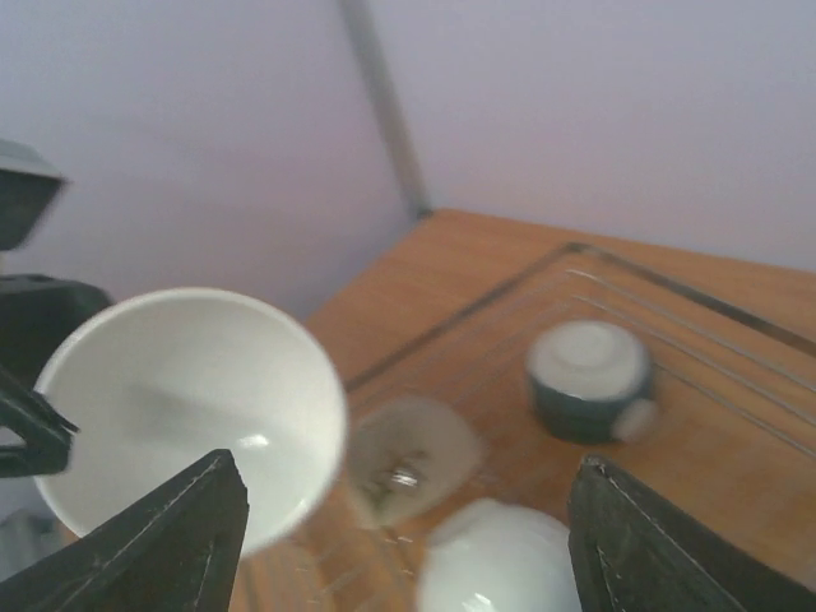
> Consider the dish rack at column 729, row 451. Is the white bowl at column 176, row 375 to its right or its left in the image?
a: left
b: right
a: left
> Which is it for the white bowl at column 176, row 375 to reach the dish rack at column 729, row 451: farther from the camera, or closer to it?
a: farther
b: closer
a: farther
